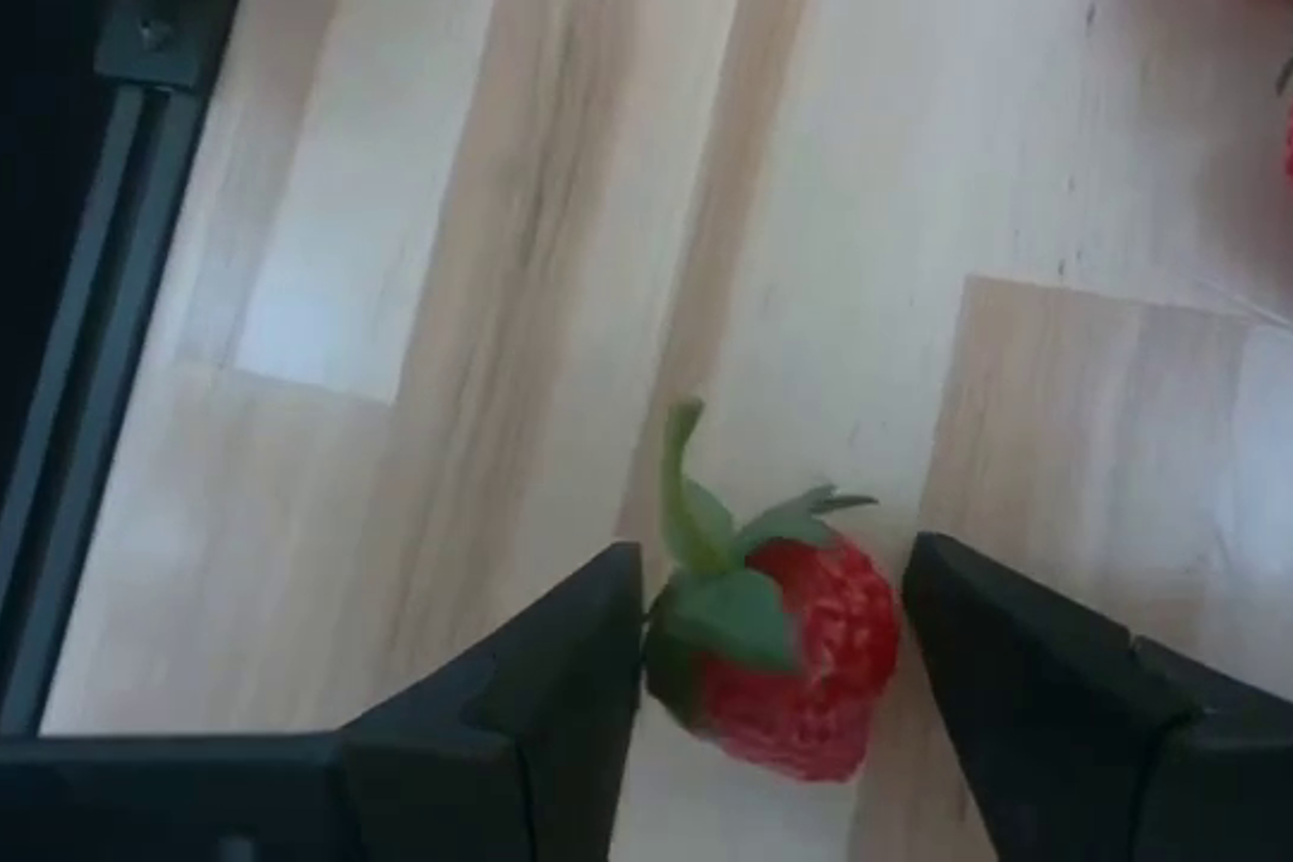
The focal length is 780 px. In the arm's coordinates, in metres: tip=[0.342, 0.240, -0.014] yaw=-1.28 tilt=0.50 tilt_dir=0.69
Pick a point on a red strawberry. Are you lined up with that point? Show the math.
Red strawberry: pixel (784, 652)
Spot straight below the gripper: (785, 568)
Offset right in the image ≈ 0.002 m
Offset up in the image ≈ -0.008 m
Image right, in the arm's axes = (cos(yaw), sin(yaw)) = (cos(-1.28), sin(-1.28)) = (0.287, -0.958)
Image up, in the arm's axes = (-sin(yaw), cos(yaw)) = (0.958, 0.287)
Move = offset right * image right + offset up * image up = 0.002 * (0.287, -0.958) + (-0.008) * (0.958, 0.287) = (-0.007, -0.004) m
Target = tip + move = (0.342, 0.240) + (-0.007, -0.004) = (0.335, 0.236) m
Length of the move = sqrt((-0.007)^2 + (-0.004)^2) = 0.008 m
Lined up (within 0.02 m)? 0.008 < 0.02, so yes
